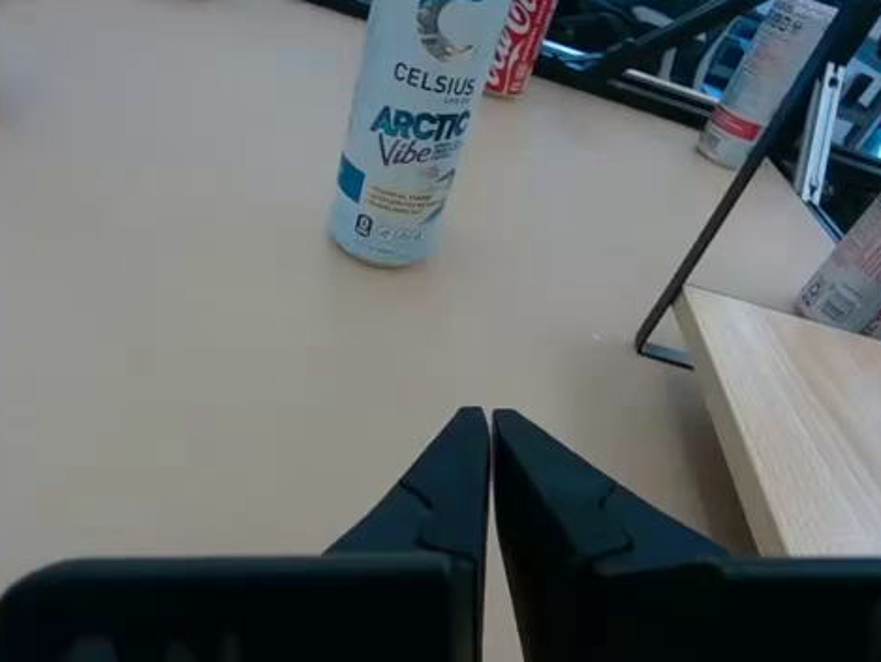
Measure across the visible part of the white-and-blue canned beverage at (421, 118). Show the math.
True span ≈ 5.8 cm
Endpoints: (354, 99), (470, 132)
Span in pixels = √((470 − 354)² + (132 − 99)²) = 121 px
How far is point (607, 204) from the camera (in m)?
0.486
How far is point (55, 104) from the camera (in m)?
0.368
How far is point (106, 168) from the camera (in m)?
0.342
